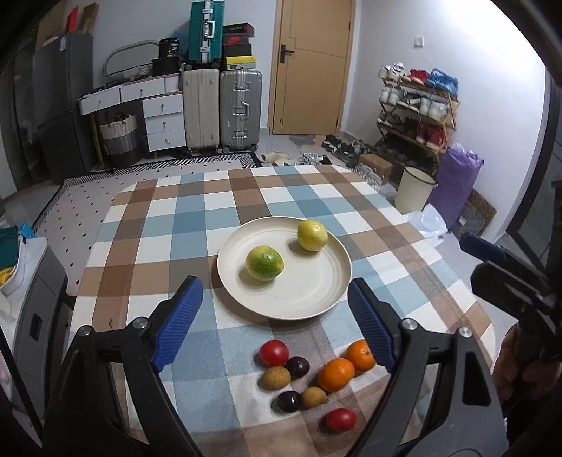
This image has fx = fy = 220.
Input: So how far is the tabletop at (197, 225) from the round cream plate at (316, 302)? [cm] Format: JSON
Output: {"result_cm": 25.6}
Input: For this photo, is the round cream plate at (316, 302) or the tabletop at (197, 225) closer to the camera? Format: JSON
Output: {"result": "round cream plate"}
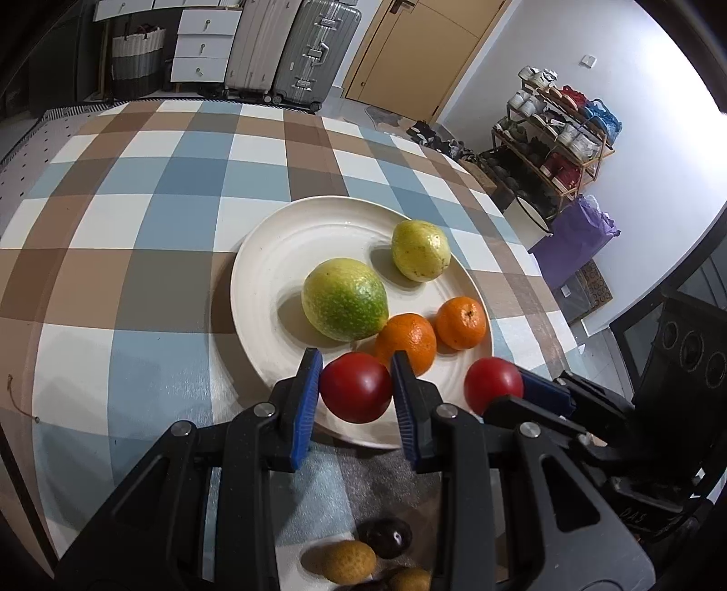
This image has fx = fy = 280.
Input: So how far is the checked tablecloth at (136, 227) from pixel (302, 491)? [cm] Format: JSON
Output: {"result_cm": 21.4}
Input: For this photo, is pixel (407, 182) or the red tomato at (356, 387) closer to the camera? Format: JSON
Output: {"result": "red tomato at (356, 387)"}
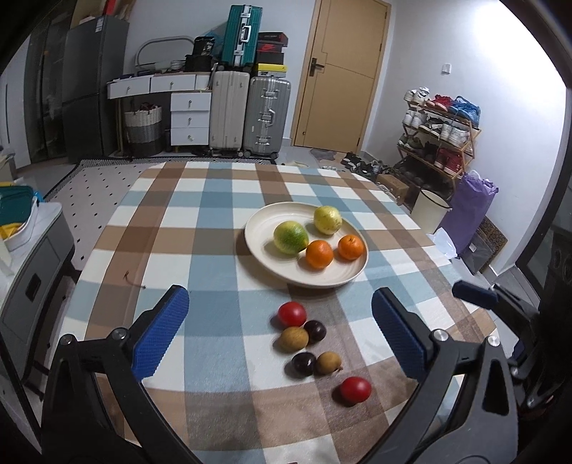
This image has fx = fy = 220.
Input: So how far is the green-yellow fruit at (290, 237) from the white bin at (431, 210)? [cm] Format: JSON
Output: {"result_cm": 127.5}
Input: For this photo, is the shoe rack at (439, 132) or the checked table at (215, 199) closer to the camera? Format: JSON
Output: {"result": "checked table"}
